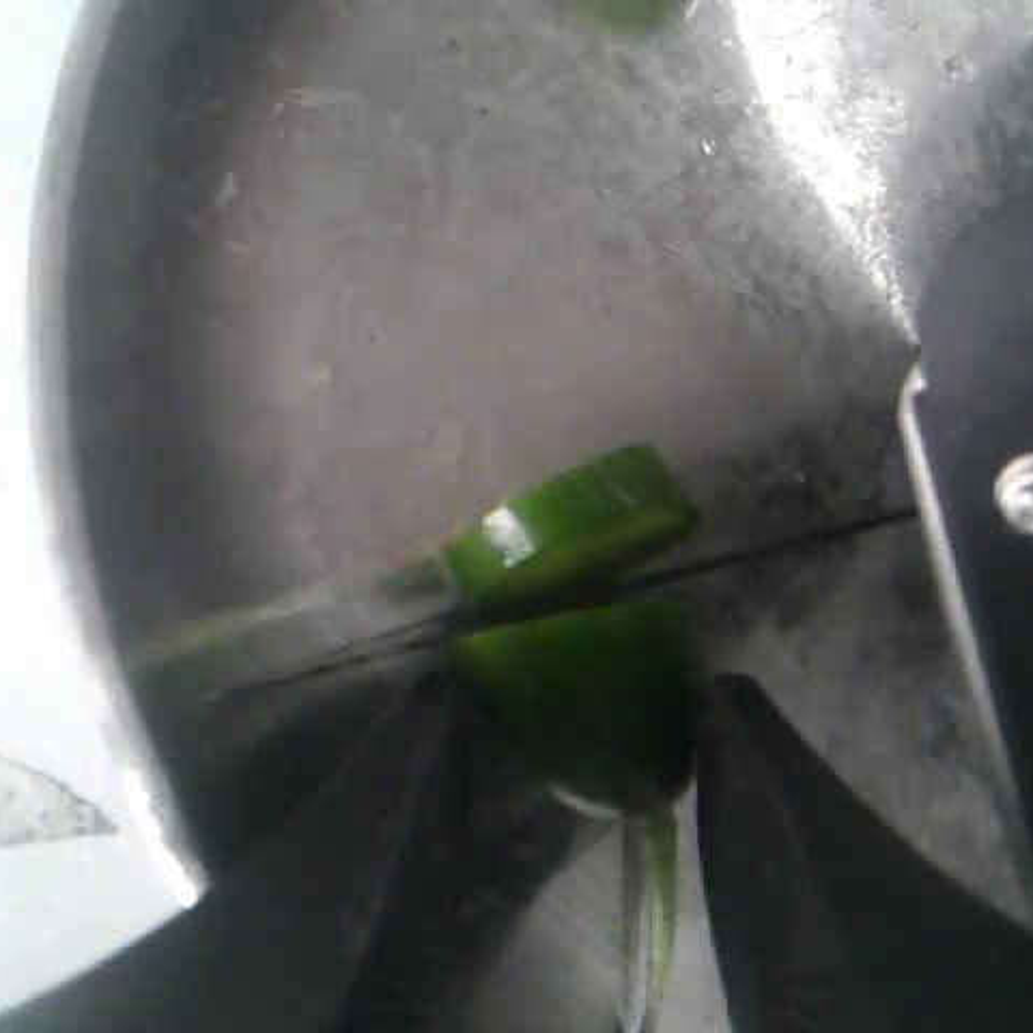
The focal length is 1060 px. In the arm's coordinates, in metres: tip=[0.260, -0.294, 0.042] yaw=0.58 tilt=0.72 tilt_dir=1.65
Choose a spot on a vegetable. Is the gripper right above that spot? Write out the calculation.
Vegetable: pixel (612, 689)
Spot straight below the gripper: (588, 751)
Error right in the picture ≈ -0.001 m
Error up in the picture ≈ 0.007 m
Picture right, in the arm's axes = (cos(yaw), sin(yaw)) = (cos(0.58), sin(0.58)) = (0.836, 0.548)
Picture up, in the arm's axes = (-sin(yaw), cos(yaw)) = (-0.548, 0.836)
Move = error right × picture right + error up × picture up = -0.001 × (0.836, 0.548) + 0.007 × (-0.548, 0.836) = (-0.005, 0.005) m
Target = tip + move = (0.260, -0.294) + (-0.005, 0.005) = (0.255, -0.289) m
Length of the move = √((-0.005)² + 0.005²) = 0.007 m
Lined up (within 0.02 m)? 0.007 < 0.02, so yes
